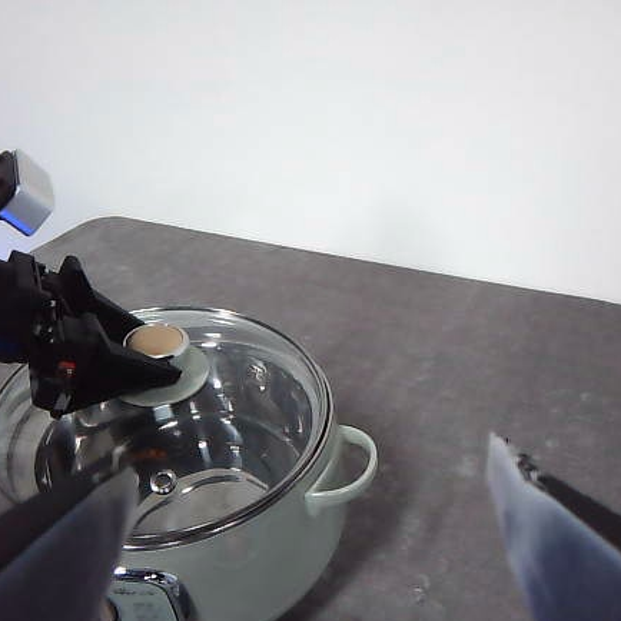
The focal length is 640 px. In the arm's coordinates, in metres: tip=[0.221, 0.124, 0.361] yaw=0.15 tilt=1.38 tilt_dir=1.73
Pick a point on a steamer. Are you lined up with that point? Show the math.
Steamer: pixel (255, 553)
Spot straight below the gripper: below the picture
Gap right in the picture ≈ -0.043 m
Gap up in the picture ≈ 0.174 m
Picture right, in the arm's axes = (cos(yaw), sin(yaw)) = (cos(0.15), sin(0.15)) = (0.989, 0.149)
Picture up, in the arm's axes = (-sin(yaw), cos(yaw)) = (-0.149, 0.989)
Move = gap right × picture right + gap up × picture up = -0.043 × (0.989, 0.149) + 0.174 × (-0.149, 0.989) = (-0.068, 0.166) m
Target = tip + move = (0.221, 0.124) + (-0.068, 0.166) = (0.153, 0.290) m
Length of the move = √((-0.068)² + 0.166²) = 0.179 m
Lined up (within 0.02 m)? 0.179 ≥ 0.02, so no
